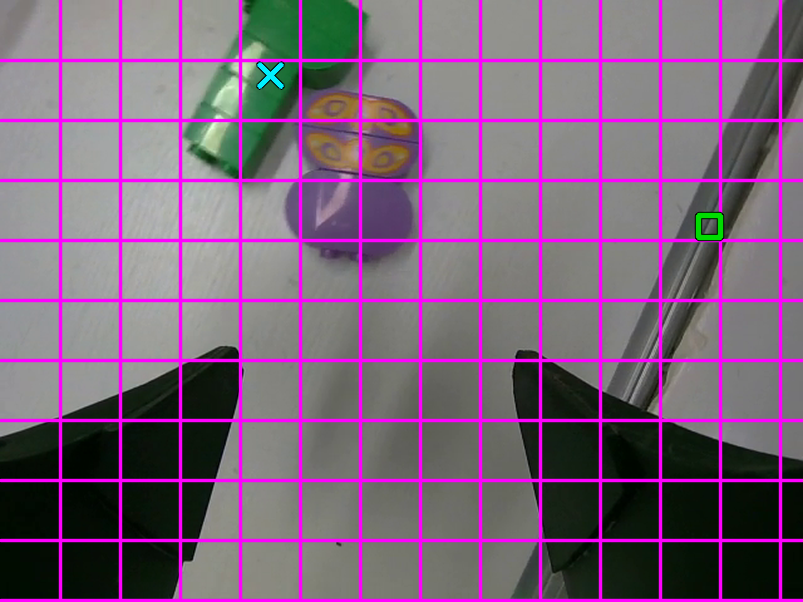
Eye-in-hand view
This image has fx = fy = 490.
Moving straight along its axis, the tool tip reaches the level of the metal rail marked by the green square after 15.1 centimeters.
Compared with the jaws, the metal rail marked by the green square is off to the right.
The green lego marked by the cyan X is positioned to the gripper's left.
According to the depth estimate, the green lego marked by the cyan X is 23.3 centimeters from the camera.
